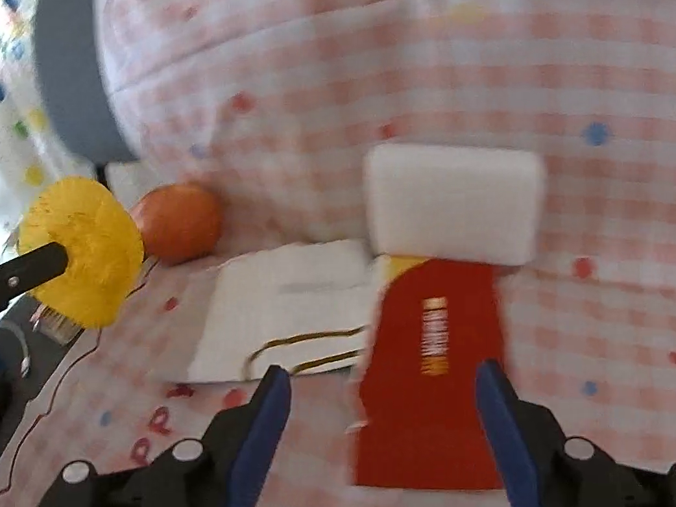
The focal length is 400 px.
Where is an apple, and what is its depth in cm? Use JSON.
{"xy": [181, 223], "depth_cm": 29.9}
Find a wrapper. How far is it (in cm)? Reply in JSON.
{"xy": [434, 376], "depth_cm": 19.0}
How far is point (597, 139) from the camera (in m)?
0.199
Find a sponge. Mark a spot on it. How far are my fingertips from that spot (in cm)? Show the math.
Where the fingertips would meet: at (383, 387), depth: about 12.9 cm
Sponge: at (453, 204), depth: about 23.0 cm
Forward = object depth - fingertip depth = 23.0 - 12.9 = 10.1 cm
Right of the fingertips: about 4.2 cm
Down from the fingertips: about -7.9 cm
Distance = sqrt(forward^2 + right^2 + down^2) = sqrt(10.1^2 + 4.2^2 + (-7.9)^2) = 13.5 cm
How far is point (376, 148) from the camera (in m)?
0.236
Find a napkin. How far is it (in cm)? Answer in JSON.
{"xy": [278, 311], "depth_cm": 24.7}
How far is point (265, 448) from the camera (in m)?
0.089
